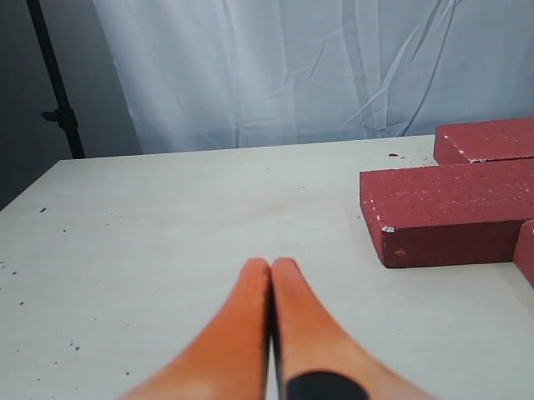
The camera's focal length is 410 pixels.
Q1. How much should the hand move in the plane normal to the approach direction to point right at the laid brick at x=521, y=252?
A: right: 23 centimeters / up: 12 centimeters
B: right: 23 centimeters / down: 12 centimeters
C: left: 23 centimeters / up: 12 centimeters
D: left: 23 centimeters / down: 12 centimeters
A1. B: right: 23 centimeters / down: 12 centimeters

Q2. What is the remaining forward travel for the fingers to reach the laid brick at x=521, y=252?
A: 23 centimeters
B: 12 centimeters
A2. A: 23 centimeters

